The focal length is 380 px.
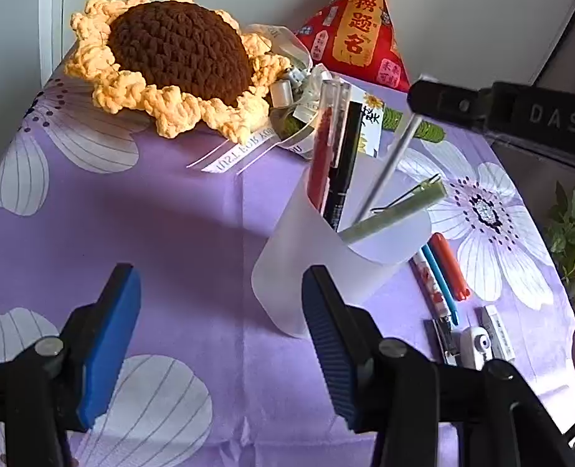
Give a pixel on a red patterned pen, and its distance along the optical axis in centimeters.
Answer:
(427, 287), 30.2 centimeters

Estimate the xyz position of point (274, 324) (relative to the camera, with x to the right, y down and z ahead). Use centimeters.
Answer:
(-0.7, 5.7, 23.7)

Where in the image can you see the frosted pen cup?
(326, 258)

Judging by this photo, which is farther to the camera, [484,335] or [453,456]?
[484,335]

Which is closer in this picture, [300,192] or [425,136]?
[300,192]

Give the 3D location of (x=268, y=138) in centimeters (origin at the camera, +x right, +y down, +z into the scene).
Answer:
(-1.5, -8.1, 32.0)

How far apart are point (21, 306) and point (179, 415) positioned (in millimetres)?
109

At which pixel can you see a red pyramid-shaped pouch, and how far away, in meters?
(359, 35), 0.505 meters

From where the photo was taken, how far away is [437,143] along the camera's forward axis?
0.46 metres

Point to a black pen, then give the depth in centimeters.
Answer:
[344,169], 19.6 centimeters

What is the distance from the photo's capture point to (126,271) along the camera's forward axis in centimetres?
11.0

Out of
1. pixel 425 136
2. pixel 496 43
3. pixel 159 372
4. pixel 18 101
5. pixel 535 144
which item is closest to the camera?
pixel 535 144

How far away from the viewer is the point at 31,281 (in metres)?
0.19

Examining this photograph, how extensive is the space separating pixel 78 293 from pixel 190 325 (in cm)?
6.9

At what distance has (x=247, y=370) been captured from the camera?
213 millimetres

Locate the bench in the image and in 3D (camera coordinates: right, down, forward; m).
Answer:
[200,219], at (-0.061, -0.009, 0.265)

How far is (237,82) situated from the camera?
301mm

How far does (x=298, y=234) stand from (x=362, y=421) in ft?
0.40

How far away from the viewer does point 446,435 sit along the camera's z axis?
0.23m

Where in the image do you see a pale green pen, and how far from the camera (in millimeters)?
[396, 213], 203 millimeters

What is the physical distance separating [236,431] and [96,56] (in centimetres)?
28.3

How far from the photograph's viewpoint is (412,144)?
1.433 feet

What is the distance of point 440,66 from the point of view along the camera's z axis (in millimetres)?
716
